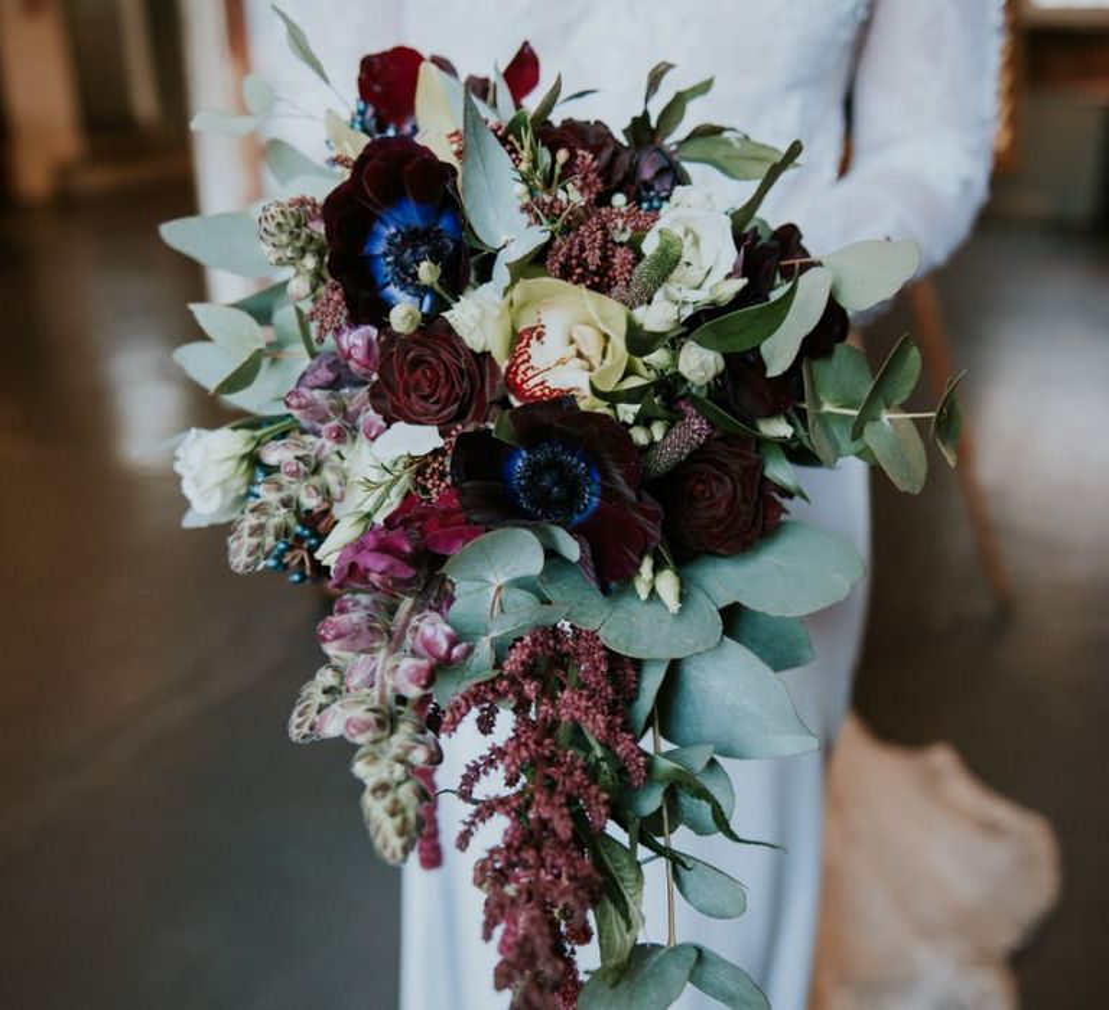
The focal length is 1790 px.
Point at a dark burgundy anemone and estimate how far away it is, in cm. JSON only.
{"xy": [562, 482], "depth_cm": 70.8}
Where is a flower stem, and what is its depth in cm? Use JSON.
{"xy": [666, 839], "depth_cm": 73.4}
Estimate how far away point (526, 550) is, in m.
0.703
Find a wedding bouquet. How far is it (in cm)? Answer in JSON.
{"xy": [546, 484], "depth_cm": 70.7}
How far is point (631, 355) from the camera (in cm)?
72.5
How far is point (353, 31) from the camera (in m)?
1.093
